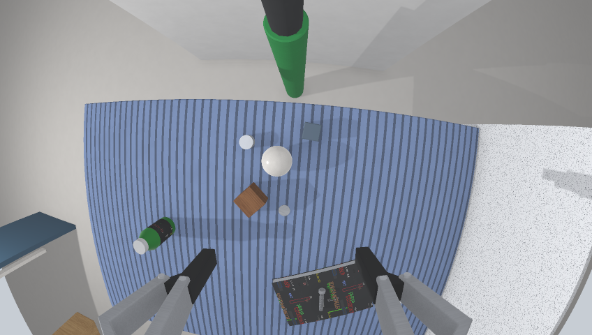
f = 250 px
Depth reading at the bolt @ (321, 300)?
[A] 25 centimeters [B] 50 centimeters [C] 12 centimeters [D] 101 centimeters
B
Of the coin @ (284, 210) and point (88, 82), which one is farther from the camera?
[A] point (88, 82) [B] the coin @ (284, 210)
A
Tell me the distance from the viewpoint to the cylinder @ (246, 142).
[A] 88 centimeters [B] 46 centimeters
B
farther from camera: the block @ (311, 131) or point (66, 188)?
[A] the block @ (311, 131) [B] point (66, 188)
B
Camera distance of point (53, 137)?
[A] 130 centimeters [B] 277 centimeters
A
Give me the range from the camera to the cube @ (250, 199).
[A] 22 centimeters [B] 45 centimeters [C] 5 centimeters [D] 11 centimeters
B
